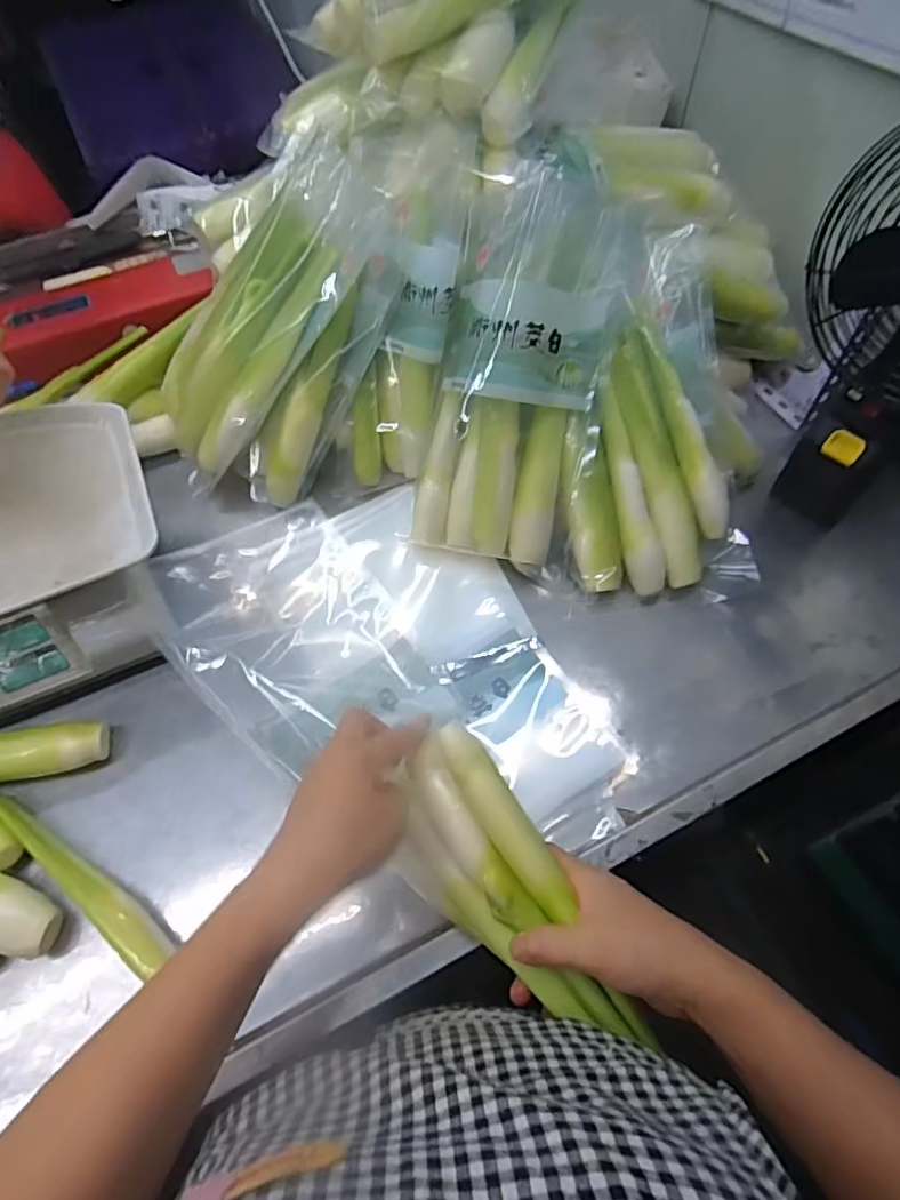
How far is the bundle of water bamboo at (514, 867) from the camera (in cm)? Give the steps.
Edges: (444, 724), (657, 1051)
True span ≈ 25.1 cm
Apparent span = sqrt((657 - 444)^2 + (1051 - 724)^2) = 390 px
Focal length ≈ 640 px
Depth = focal length * true span / apparent span = 640 * 25.1 / 390 = 41.2 cm
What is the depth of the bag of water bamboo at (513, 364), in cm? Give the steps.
Edges: (564, 167), (476, 555)
True span ≈ 37.4 cm
Apparent span = sqrt((564 - 476)^2 + (555 - 167)^2) = 398 px
Depth = focal length * true span / apparent span = 640 * 37.4 / 398 = 60.1 cm
